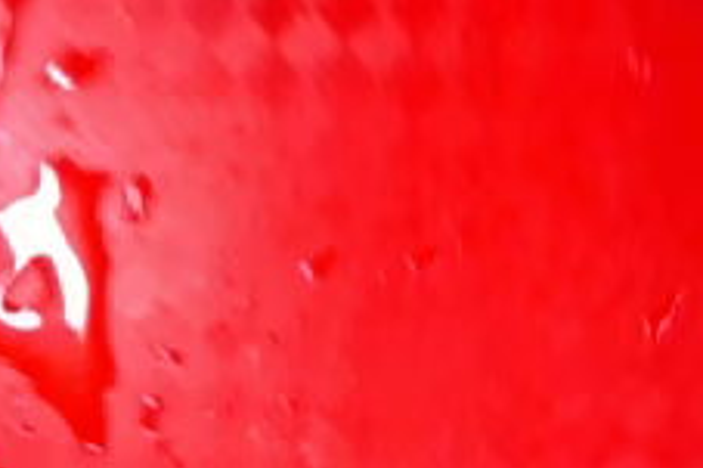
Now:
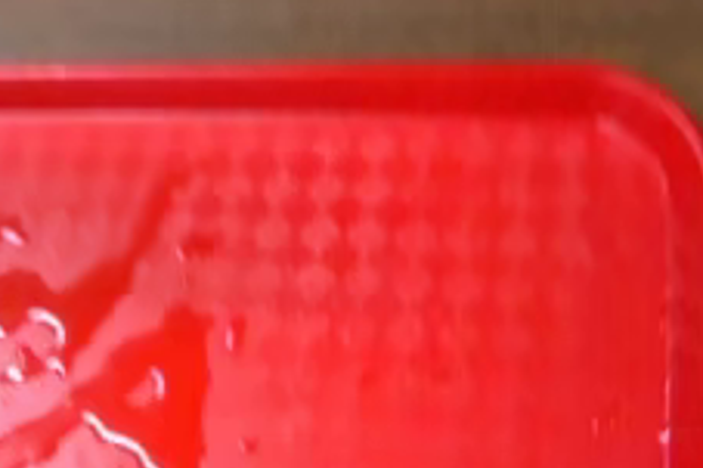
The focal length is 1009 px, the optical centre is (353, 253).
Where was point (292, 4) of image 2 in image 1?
out of view
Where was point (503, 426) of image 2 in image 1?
[515, 326]
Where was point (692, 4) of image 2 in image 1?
out of view
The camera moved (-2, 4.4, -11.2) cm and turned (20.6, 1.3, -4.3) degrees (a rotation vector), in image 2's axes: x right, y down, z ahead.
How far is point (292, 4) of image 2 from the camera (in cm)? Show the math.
Match in image 1: out of view, so can't triangulate
Depth ≈ 40.6 cm
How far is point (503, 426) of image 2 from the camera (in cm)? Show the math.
Match in image 1: (515, 326)
Lens distortion: small
Without the rotation = (515, 326) rotated by (-20.6, -1.3, 4.3) degrees = (485, 730)
Shift in y = 730 − 426 = 304 px
Pixels from centre = 730 − 253 = 477 px
Depth = (focal length × move down − pixels from centre × move ahead) ÷ shift = (1009 × 4.4 − 477 × (-11.2)) ÷ 304 = (4439.6 − (-5342.4)) ÷ 304 = 9782 ÷ 304 = 32.2 cm
